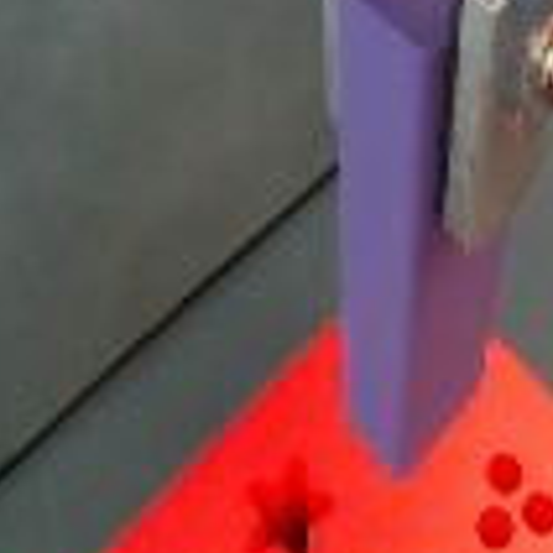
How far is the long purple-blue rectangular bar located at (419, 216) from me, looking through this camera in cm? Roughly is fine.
In this image, the depth of the long purple-blue rectangular bar located at (419, 216) is roughly 15 centimetres.
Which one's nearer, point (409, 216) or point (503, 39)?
Point (409, 216) and point (503, 39) differ in depth, and the closer of them is point (503, 39).
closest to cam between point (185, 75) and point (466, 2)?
When point (185, 75) and point (466, 2) are compared by distance to the camera, the closer is point (466, 2).
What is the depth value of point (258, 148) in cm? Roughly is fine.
In camera coordinates, point (258, 148) has a depth of 48 centimetres.
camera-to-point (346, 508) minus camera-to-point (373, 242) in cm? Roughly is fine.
The extra depth of point (346, 508) over point (373, 242) is 18 centimetres.
